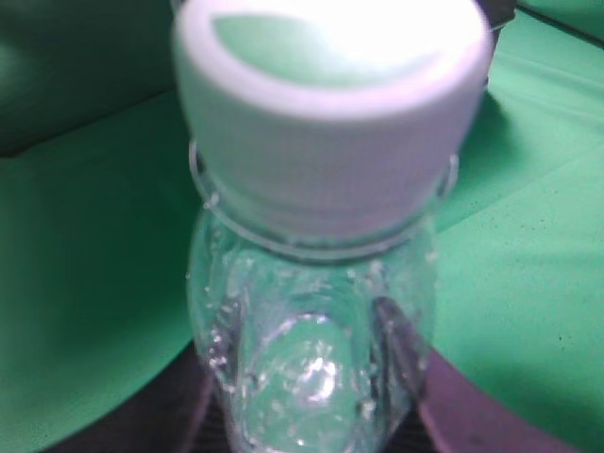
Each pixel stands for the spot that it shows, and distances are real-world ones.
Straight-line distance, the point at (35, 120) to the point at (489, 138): 22.0 in.
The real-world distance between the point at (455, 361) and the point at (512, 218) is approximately 6.9 in.
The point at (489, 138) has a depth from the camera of 22.0 in.
